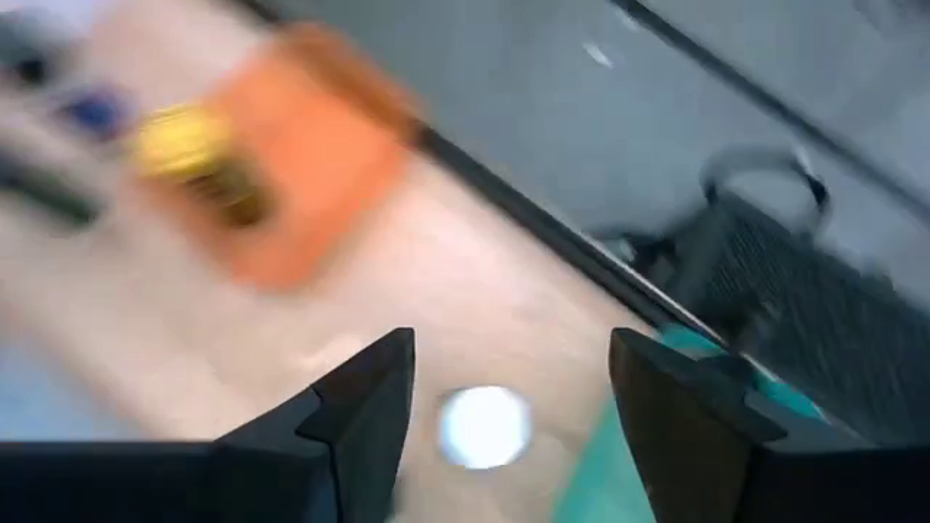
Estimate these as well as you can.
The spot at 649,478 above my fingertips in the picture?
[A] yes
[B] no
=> B
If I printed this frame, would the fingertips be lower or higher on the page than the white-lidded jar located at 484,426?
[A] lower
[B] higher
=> B
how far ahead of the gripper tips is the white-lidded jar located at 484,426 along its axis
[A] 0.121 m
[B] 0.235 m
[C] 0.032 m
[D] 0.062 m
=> A
